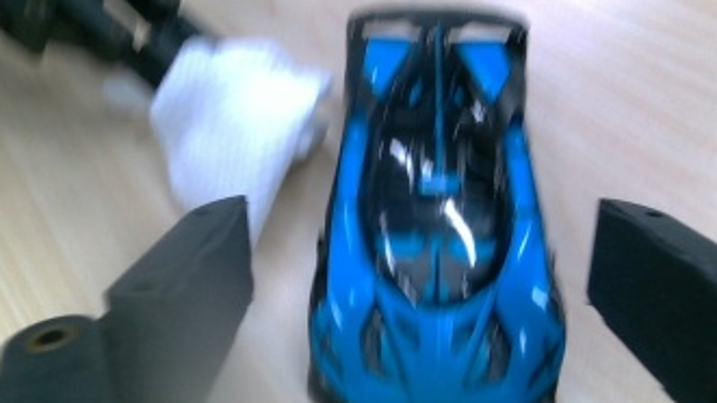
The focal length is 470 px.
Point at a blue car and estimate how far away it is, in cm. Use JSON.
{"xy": [438, 336], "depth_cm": 11.8}
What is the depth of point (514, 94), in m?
0.160
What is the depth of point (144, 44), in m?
0.158
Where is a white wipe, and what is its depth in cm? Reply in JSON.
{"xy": [237, 98], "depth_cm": 15.1}
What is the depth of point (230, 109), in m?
0.150
